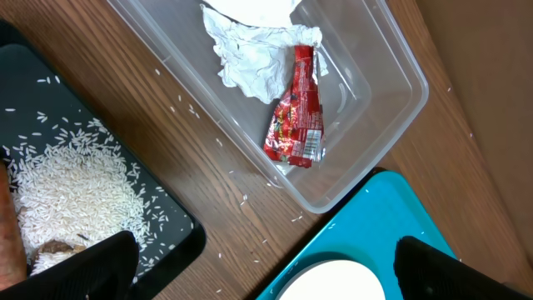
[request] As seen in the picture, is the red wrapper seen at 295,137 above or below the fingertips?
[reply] In the picture, the red wrapper seen at 295,137 is above the fingertips.
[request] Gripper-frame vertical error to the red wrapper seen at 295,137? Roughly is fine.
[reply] Move the gripper 0.05 m down.
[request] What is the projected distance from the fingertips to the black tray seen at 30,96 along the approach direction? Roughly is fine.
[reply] 0.17 m or so.
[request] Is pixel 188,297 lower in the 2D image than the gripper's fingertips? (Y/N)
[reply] Y.
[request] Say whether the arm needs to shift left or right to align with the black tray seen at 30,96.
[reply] left
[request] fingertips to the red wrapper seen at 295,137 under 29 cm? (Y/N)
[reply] Y
